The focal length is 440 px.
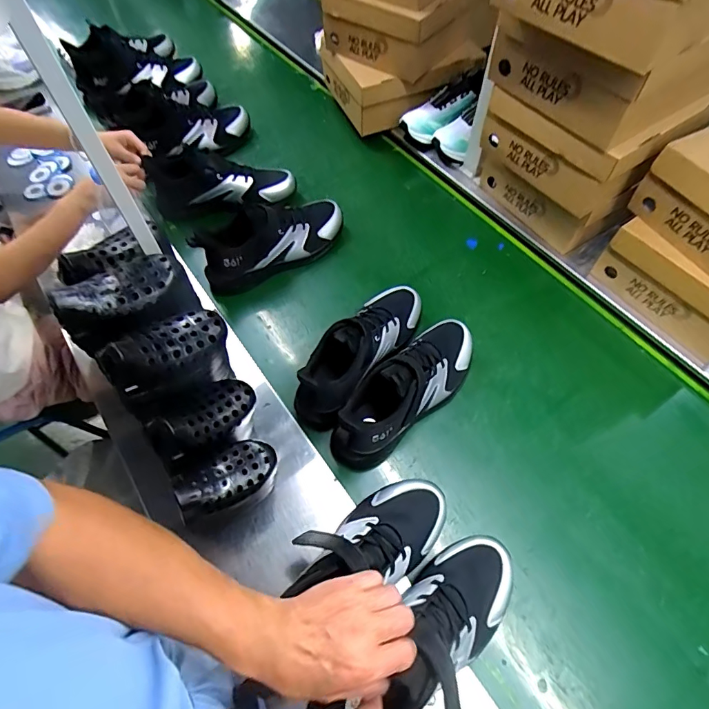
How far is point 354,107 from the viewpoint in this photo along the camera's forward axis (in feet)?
3.224

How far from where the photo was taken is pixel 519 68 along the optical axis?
64.6 centimetres

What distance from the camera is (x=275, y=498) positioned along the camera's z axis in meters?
0.613

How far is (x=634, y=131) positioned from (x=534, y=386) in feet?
1.270

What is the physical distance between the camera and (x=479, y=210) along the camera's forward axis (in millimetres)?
942

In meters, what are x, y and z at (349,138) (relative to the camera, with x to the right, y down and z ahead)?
(-0.012, -0.520, 1.054)

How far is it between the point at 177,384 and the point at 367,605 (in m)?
0.315

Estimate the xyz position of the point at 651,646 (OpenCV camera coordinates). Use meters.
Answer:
(0.362, 0.356, 0.535)

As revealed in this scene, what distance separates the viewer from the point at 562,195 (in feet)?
2.336

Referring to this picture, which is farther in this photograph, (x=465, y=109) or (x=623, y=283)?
(x=465, y=109)

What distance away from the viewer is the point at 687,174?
601 millimetres

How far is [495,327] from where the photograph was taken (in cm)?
78.9

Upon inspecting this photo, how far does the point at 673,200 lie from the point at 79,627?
83.7 cm

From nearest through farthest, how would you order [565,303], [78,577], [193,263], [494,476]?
1. [78,577]
2. [494,476]
3. [565,303]
4. [193,263]

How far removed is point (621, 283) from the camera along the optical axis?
2.489 feet

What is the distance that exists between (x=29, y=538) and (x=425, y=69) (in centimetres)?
107.2

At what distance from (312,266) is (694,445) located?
695 millimetres

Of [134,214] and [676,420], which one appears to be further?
[676,420]

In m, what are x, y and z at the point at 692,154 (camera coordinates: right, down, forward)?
(0.454, -0.269, 0.591)

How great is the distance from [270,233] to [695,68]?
65.2 centimetres

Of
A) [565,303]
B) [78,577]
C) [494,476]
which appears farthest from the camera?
[565,303]

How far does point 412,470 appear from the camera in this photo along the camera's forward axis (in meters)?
0.653

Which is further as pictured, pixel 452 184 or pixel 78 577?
pixel 452 184
